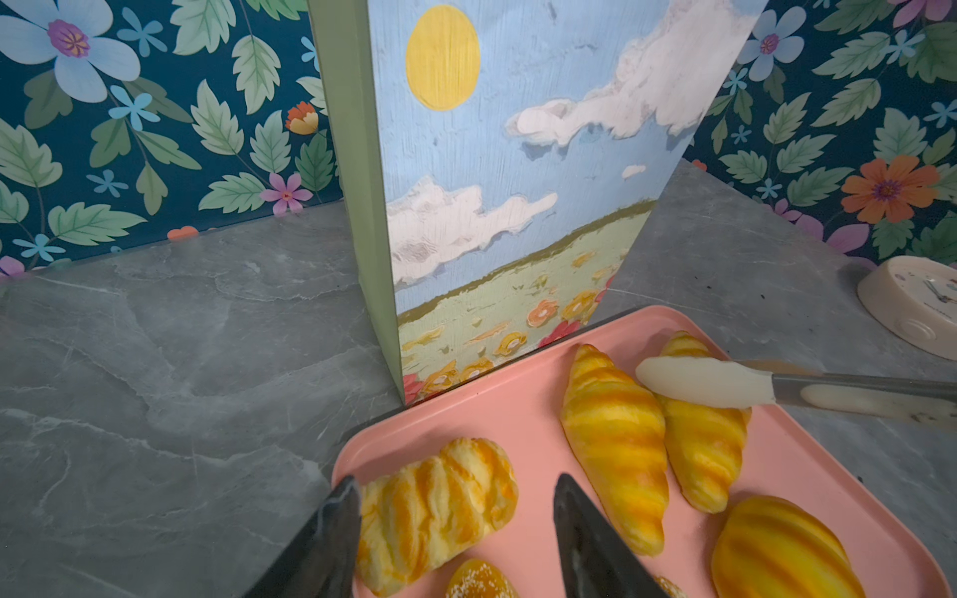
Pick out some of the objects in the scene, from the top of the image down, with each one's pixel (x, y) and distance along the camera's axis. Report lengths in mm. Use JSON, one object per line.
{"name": "painted box", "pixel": [125, 124], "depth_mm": 337}
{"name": "painted box", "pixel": [501, 161], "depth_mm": 157}
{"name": "pink tray", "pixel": [516, 406], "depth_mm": 296}
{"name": "croissant", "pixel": [613, 425], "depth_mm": 247}
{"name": "croissant", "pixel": [705, 445], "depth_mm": 256}
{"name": "croissant", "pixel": [416, 519], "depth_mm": 203}
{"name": "croissant", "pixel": [766, 546], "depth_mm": 214}

